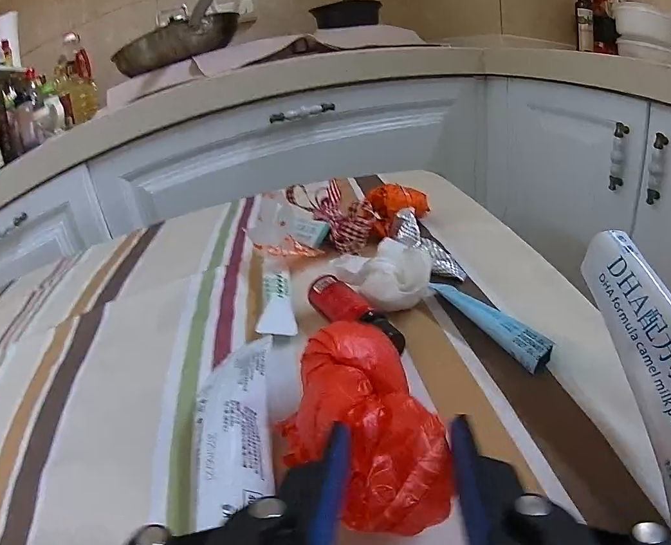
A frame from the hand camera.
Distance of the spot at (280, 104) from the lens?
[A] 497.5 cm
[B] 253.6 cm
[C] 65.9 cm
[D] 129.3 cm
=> [C]
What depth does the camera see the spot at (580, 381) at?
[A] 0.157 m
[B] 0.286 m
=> [A]
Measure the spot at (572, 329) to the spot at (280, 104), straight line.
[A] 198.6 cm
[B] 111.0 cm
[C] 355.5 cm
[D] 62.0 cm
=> [D]
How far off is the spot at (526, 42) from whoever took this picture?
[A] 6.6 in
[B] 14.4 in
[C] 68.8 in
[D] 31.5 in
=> [D]
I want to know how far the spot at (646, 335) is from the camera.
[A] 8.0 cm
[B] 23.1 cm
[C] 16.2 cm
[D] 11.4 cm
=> [D]
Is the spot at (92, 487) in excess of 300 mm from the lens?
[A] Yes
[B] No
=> [B]
